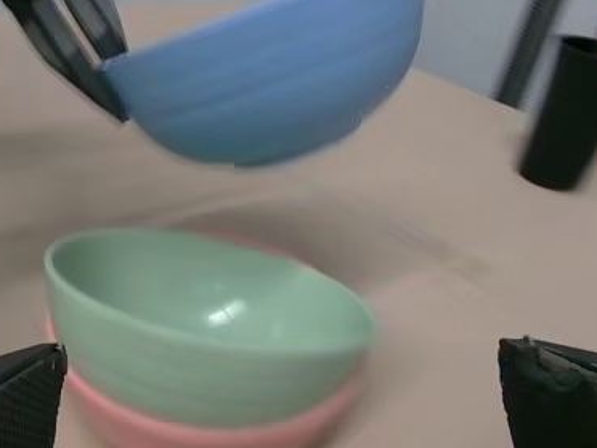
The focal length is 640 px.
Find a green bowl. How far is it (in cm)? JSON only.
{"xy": [257, 309], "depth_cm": 31.3}
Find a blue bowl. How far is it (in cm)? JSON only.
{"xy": [275, 81], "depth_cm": 24.7}
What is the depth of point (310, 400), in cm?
22.8
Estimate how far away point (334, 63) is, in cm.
24.8
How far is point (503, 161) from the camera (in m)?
0.598
